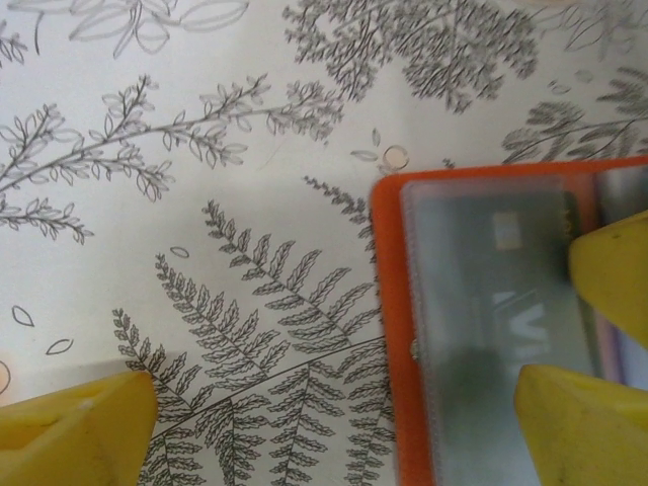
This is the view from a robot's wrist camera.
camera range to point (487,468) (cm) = 11.1
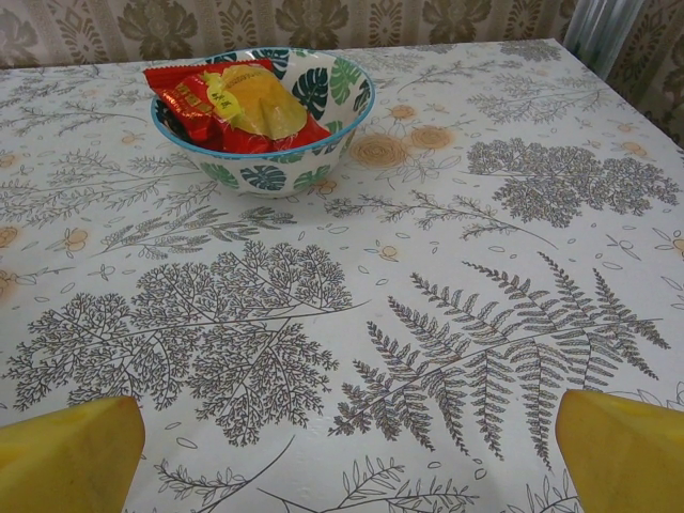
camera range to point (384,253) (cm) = 22.5
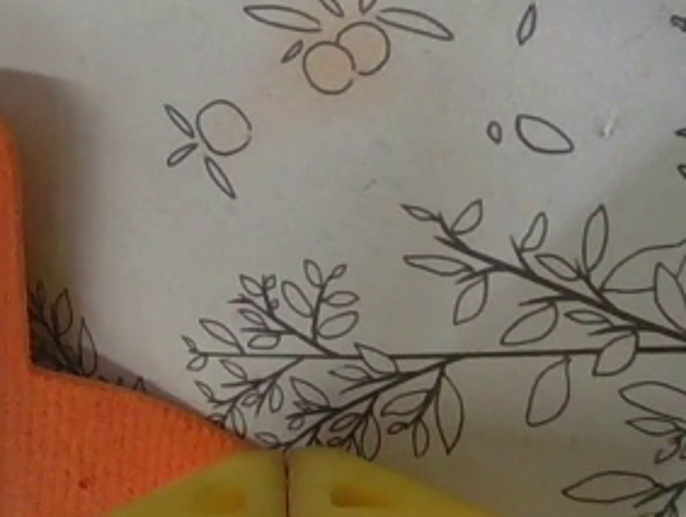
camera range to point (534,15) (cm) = 8.0
